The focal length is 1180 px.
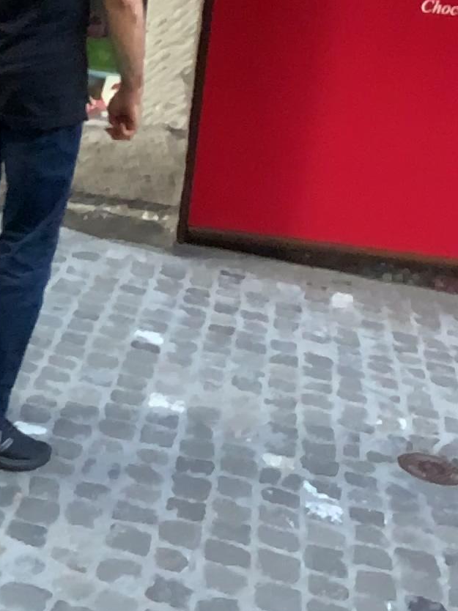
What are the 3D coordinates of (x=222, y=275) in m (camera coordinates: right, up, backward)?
(-0.02, 0.12, -4.51)

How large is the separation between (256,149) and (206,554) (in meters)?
2.44

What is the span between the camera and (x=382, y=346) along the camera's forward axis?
163 inches

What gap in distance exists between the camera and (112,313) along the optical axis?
390 centimetres

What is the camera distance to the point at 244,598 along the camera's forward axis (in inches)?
98.3

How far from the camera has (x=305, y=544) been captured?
109 inches

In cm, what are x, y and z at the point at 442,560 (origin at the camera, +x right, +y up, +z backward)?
(49, -58, -284)

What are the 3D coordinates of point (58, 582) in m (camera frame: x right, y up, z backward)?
(-0.34, -0.55, -2.40)

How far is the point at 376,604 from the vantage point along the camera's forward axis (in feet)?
8.52

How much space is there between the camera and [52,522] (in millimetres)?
2619

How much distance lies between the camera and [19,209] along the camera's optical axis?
107 inches

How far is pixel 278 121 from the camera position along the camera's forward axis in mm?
4725

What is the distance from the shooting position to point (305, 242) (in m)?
4.86
